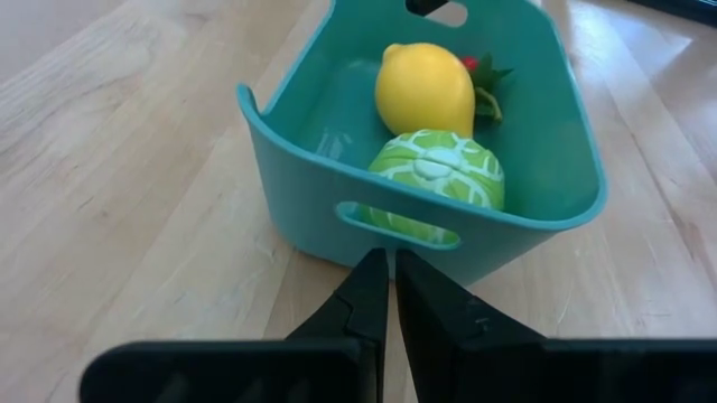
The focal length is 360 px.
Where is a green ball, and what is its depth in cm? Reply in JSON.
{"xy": [437, 161], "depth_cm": 11.6}
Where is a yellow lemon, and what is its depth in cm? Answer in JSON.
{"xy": [424, 85], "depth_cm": 15.0}
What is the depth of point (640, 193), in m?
0.201
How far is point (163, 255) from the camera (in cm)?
12.2
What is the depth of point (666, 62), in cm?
33.7
